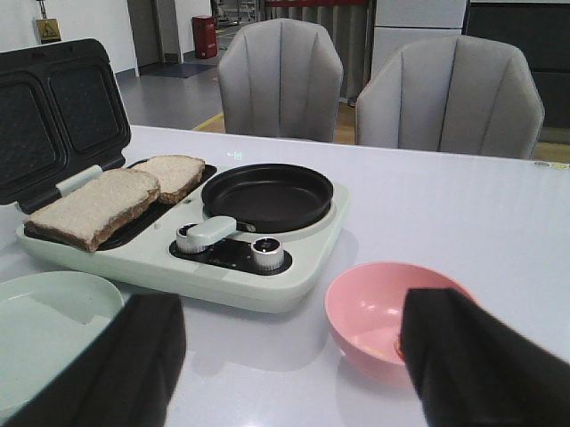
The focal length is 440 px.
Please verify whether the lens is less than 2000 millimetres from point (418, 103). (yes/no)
yes
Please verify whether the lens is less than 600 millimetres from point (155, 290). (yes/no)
yes
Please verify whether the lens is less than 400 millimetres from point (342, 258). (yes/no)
no
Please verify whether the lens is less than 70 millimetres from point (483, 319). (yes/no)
no
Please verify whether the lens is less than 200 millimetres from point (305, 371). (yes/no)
no
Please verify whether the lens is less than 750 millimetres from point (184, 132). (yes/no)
no
